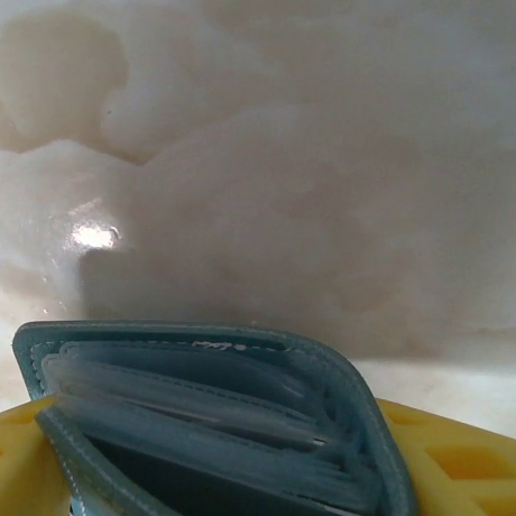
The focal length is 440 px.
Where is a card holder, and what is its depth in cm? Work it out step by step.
Position in the image: (175, 417)
Opposite edges: (38, 418), (381, 418)
Size in the image = 381 − 38 = 343 px
True size ≈ 6.1 cm
Depth = focal length × true size / size in the image = 440 × 6.1 / 343 = 7.8 cm
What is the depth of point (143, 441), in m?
0.071
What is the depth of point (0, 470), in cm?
6.3
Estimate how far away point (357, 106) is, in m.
0.078
